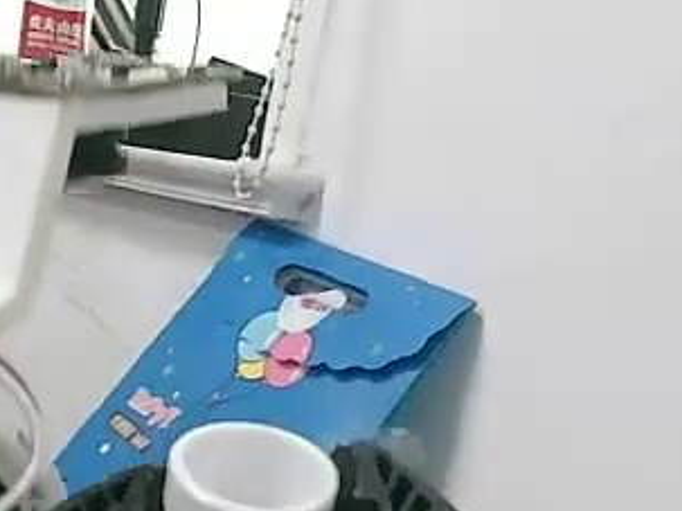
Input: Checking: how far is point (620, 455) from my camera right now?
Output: 48.3 cm.
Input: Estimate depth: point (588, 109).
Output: 52.0 cm.
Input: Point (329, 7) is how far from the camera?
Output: 65.8 cm.
